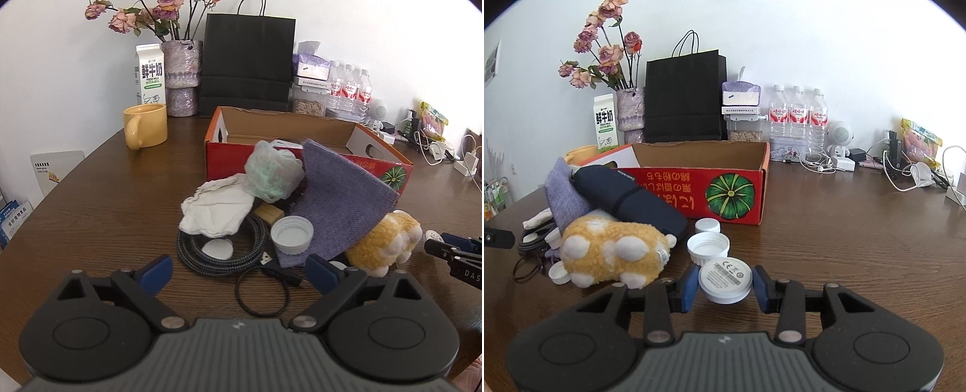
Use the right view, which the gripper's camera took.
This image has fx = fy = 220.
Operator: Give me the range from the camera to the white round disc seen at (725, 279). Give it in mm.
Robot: 134 mm
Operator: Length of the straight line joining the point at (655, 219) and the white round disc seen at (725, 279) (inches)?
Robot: 5 in
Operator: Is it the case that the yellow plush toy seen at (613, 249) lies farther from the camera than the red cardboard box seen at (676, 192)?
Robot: No
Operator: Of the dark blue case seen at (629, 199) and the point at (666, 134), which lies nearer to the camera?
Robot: The dark blue case seen at (629, 199)
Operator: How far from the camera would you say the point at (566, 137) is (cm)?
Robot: 86 cm
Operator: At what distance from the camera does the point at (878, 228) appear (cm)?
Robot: 26 cm
